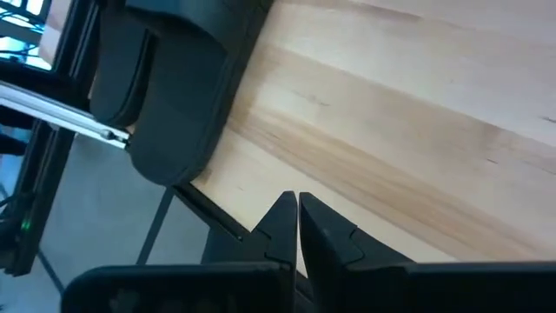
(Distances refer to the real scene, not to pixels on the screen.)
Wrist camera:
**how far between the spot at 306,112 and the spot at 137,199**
162.7 centimetres

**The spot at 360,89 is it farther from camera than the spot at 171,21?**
no

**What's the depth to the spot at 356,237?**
6.8 centimetres

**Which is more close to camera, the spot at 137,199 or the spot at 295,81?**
the spot at 295,81

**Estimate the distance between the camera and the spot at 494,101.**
15.5 centimetres

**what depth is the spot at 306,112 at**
21.2 centimetres

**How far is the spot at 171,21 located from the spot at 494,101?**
24.7 centimetres

